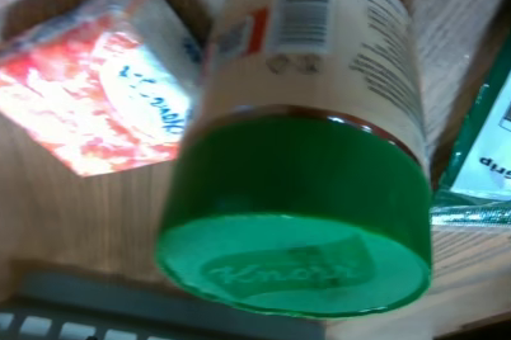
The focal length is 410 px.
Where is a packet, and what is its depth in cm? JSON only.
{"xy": [90, 79], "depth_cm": 12.8}
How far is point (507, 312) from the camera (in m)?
0.369
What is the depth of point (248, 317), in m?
0.418
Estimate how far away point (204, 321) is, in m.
0.403
